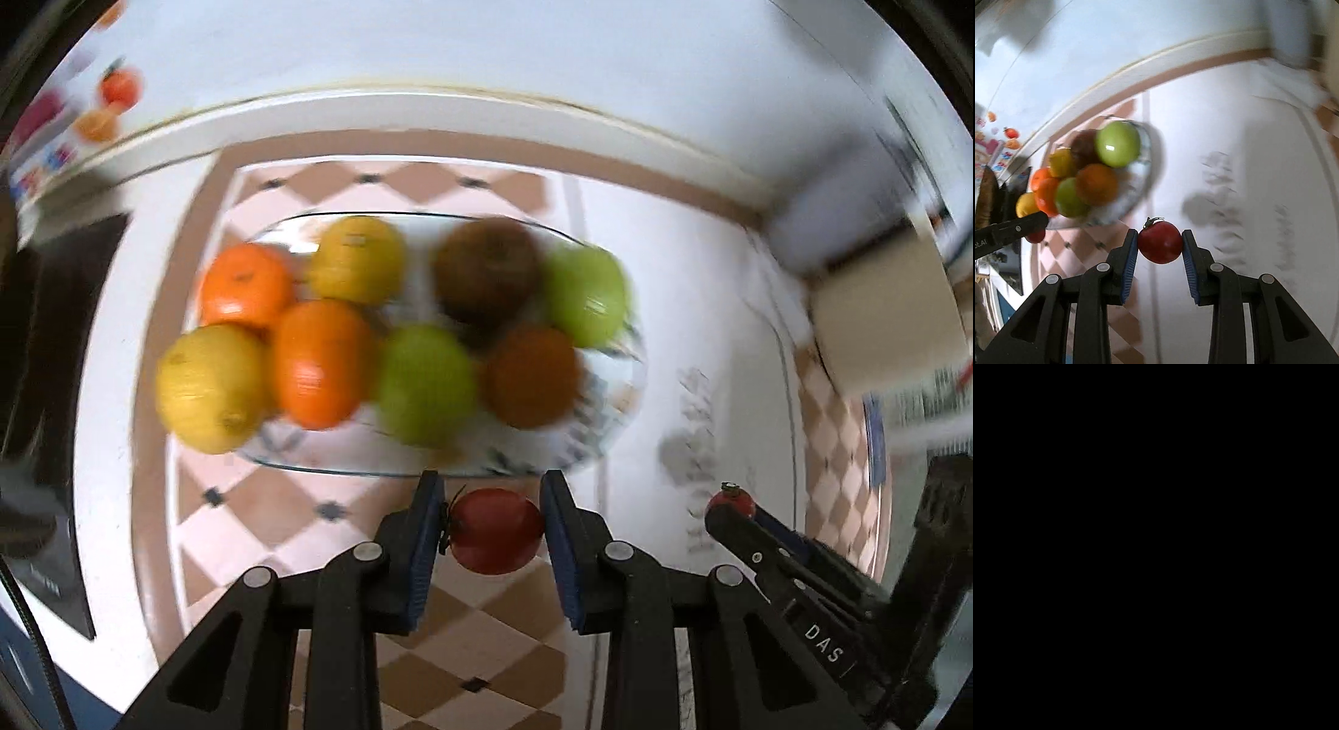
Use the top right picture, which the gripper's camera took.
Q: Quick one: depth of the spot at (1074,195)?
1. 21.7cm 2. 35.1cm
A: 1.
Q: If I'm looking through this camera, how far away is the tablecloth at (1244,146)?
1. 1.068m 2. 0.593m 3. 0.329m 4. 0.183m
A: 4.
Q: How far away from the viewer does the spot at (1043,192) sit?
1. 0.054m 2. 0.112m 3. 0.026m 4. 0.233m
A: 4.
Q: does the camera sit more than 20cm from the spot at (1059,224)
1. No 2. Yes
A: 2.
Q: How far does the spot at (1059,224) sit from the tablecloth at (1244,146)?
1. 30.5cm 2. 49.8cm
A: 1.
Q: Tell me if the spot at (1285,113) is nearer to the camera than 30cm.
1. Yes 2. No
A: 1.
